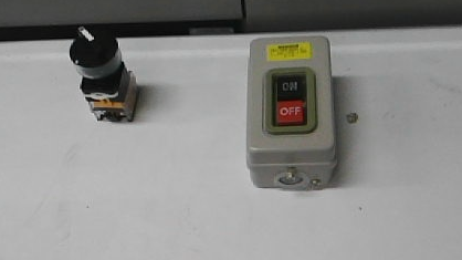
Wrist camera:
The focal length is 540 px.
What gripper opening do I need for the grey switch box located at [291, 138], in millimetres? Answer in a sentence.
The width across the grey switch box located at [291, 138] works out to 56 mm.

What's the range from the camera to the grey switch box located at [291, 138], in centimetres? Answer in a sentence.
The camera is separated from the grey switch box located at [291, 138] by 34.7 cm.

